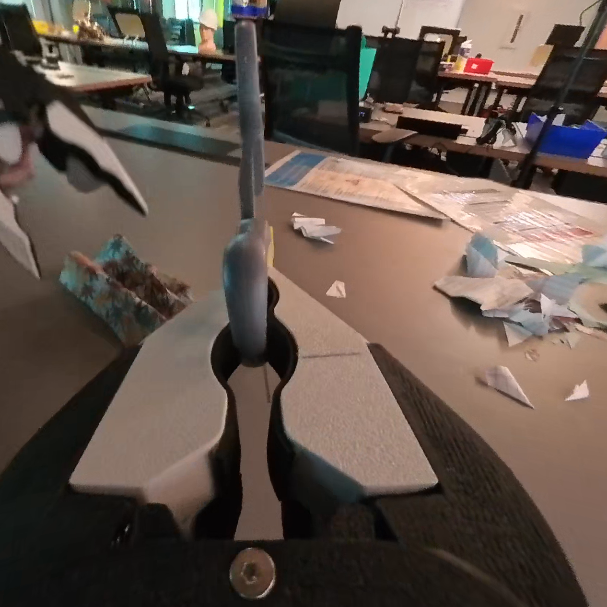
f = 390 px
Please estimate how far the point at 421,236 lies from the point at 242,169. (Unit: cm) about 40 centimeters
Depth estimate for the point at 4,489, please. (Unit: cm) about 6 centimeters
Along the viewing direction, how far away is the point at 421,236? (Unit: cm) about 50 centimeters
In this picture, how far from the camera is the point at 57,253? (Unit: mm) about 354 millimeters
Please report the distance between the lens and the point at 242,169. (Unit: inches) about 5 inches
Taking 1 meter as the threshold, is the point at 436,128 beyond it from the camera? yes
